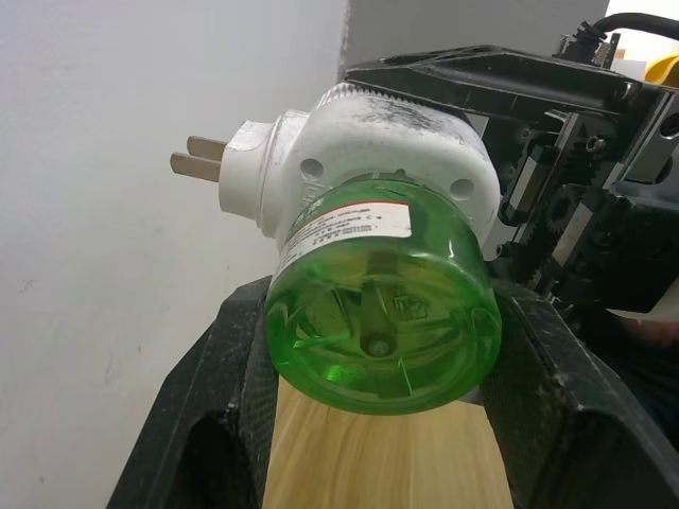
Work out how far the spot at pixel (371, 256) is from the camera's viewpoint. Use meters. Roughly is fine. 0.07
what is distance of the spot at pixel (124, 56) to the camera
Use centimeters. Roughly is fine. 24
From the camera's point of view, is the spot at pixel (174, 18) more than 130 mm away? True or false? true
